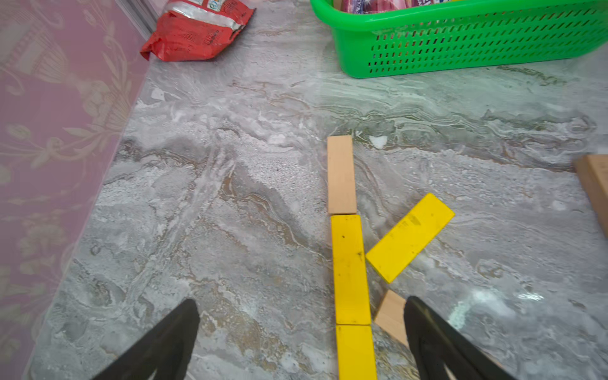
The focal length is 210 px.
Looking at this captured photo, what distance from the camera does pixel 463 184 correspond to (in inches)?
8.83

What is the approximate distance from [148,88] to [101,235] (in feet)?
0.771

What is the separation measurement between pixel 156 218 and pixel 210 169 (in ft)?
0.282

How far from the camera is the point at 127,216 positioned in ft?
0.897

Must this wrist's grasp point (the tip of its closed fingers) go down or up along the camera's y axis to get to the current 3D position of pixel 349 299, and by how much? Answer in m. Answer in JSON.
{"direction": "down", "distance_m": 0.042}

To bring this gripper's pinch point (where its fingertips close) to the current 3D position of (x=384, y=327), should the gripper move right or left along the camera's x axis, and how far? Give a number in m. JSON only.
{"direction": "right", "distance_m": 0.069}

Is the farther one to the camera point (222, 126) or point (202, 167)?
point (222, 126)

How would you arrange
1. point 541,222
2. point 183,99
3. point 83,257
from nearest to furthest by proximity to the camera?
point 541,222 → point 83,257 → point 183,99

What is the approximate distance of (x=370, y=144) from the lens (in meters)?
0.259

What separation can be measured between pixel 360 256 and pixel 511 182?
175 mm

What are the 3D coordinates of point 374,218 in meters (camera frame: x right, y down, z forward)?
(0.077, 0.032, 0.225)

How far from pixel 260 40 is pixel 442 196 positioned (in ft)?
1.175

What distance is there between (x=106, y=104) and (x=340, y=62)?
1.328ft

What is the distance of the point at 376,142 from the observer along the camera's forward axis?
10.20 inches

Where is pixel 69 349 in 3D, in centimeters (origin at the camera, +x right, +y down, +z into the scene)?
(-24.4, 16.1, 22.4)

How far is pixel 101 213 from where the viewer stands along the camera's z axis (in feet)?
0.922

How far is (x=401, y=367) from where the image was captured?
0.176 meters

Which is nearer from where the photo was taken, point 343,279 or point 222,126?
point 343,279

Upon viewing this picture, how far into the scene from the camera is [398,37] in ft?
0.752

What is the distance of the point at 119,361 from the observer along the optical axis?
0.205 feet

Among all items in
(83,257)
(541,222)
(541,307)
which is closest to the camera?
(541,307)

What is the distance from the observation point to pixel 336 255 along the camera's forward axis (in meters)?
0.202

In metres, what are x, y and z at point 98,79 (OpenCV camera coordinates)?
(-0.345, -0.170, 0.361)

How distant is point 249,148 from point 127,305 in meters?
0.214

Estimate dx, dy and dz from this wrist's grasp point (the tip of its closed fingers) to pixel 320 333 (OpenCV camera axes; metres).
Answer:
(0.018, 0.075, 0.099)

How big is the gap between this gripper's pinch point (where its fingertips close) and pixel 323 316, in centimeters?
12.3

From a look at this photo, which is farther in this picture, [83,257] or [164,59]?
[164,59]
